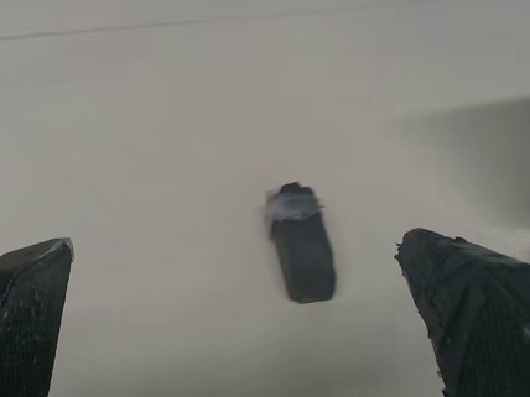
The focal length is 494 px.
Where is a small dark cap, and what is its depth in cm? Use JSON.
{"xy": [302, 242], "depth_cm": 15.7}
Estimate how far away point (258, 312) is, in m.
0.157
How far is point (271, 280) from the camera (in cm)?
16.7
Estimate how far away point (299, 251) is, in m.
0.155
